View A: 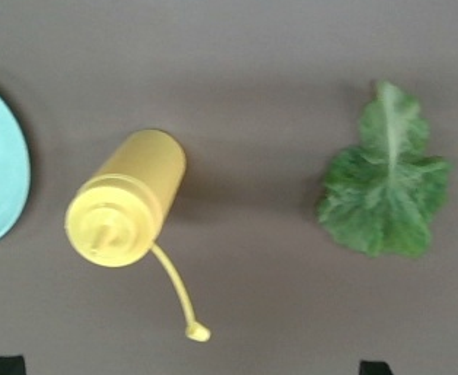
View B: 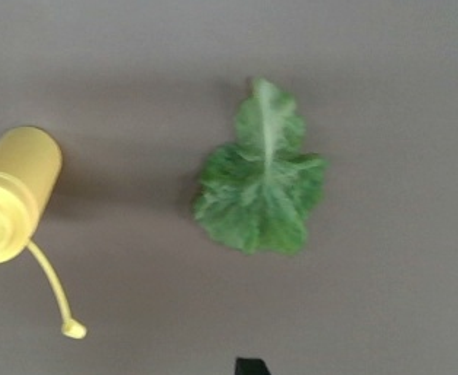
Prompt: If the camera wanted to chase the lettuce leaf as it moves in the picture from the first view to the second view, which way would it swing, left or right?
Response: Left.

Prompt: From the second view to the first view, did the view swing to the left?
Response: Yes.

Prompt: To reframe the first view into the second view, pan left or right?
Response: Right.

